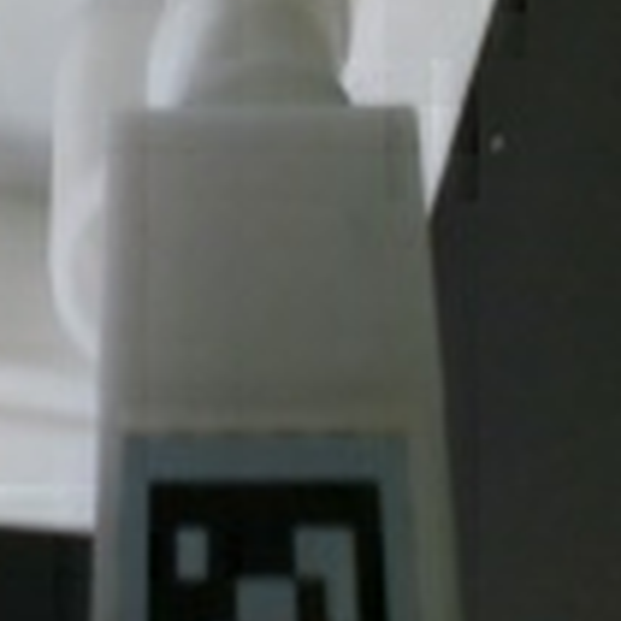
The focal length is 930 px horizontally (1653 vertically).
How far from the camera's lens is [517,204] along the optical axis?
21.6 cm

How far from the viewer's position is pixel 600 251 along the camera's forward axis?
0.744ft

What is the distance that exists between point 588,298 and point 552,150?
0.109 feet

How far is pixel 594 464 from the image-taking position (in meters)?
0.265

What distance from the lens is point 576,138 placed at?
210 millimetres

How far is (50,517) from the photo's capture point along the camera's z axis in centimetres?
19.6

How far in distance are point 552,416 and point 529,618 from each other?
6.0cm

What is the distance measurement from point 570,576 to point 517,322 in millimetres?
76

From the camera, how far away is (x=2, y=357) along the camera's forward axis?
17.2 cm

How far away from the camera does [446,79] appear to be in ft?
0.515

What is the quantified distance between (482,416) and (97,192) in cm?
12.6

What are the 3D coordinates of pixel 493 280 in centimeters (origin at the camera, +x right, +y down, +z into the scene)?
(4.3, -0.4, 22.6)

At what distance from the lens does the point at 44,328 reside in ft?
0.584

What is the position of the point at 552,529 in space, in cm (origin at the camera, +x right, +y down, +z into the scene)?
(6.9, 3.5, 27.8)

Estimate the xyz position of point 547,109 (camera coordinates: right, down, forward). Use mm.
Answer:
(49, -24, 205)

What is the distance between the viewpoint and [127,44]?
0.552 feet
